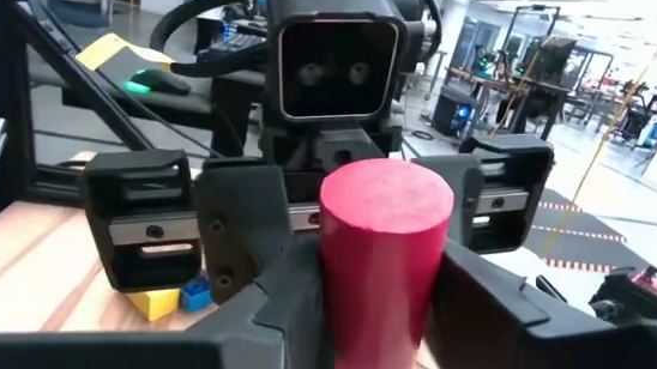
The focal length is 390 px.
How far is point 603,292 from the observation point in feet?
5.949

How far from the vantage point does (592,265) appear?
277.5cm

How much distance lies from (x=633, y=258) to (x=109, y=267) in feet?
12.826

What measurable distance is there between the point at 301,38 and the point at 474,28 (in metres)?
5.372

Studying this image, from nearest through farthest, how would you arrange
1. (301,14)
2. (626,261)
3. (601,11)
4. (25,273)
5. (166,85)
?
(301,14)
(25,273)
(166,85)
(626,261)
(601,11)

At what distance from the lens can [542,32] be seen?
4545 mm

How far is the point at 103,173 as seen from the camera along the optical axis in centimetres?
13.4

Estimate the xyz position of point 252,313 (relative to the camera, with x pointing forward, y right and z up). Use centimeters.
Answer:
(6.4, -1.2, -2.1)

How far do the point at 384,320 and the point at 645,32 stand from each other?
5.683 metres

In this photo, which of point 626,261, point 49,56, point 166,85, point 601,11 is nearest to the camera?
point 49,56

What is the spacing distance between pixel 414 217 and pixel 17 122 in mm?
554

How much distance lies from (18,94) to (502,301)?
1.852 ft

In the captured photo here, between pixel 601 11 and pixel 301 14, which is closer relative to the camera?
pixel 301 14

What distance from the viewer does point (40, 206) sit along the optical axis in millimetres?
505

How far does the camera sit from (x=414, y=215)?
0.262 feet

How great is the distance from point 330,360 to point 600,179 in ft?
18.238

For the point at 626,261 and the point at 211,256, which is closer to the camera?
the point at 211,256

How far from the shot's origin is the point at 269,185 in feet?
0.430

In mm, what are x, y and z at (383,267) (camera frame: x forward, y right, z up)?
(79, 11, -17)

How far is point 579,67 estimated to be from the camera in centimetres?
448.2

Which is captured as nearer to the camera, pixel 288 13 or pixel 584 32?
pixel 288 13

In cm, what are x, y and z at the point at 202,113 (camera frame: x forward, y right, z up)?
(88.1, -28.4, 16.0)

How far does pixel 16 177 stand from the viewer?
493 mm
